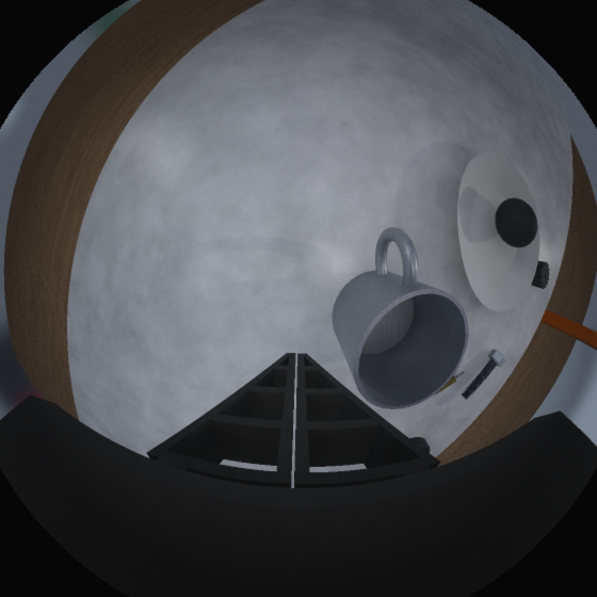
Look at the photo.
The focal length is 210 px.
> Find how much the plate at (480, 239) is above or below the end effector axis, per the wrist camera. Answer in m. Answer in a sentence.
Relative to where the jaws point in the wrist view, the plate is 0.069m up.
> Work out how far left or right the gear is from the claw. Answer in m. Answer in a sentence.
The left/right gap between the gripper fingers and the gear measures 0.356m to the right.
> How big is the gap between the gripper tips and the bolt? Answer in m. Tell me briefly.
The distance separating the bolt from the fingertips is 0.300m.
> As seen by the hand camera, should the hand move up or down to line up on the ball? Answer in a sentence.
In my own camera frame, to point at the ball I have to go up.
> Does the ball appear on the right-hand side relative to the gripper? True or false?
true
